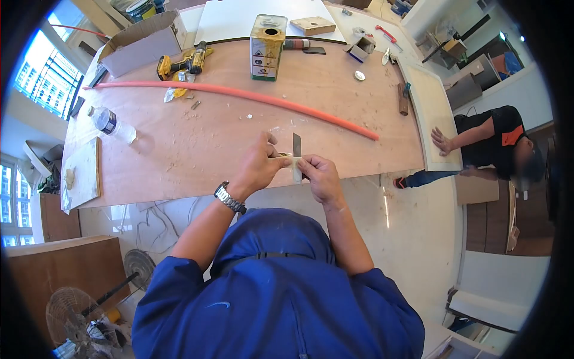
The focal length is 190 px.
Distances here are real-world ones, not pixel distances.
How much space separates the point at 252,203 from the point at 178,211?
23.51 inches

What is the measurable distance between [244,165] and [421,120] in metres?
0.919

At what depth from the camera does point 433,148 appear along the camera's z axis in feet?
2.302

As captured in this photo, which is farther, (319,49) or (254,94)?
(319,49)

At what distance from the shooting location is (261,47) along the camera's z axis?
0.465 meters

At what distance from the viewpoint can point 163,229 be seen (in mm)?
1236

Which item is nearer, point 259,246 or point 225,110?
point 259,246

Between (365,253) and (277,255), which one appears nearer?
(277,255)

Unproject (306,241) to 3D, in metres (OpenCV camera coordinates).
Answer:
(0.050, 0.116, 0.336)

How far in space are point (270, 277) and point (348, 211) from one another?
228 mm

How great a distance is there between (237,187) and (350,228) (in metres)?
0.249

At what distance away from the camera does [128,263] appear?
1166mm

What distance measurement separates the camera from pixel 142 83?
0.575 m

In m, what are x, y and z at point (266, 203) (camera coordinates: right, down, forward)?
(-0.107, 0.167, 1.386)

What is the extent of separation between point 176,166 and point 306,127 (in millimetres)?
486

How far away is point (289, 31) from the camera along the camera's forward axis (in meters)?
0.697

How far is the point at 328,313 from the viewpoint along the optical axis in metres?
0.179

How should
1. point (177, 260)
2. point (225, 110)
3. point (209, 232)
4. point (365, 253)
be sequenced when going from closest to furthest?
1. point (177, 260)
2. point (209, 232)
3. point (365, 253)
4. point (225, 110)

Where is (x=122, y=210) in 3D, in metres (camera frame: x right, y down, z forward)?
(-1.458, 0.275, 1.211)

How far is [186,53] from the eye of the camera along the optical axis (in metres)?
0.600

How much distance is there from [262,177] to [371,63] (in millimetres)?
889

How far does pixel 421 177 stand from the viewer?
1.257 m

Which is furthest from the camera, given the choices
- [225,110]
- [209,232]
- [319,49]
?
[319,49]
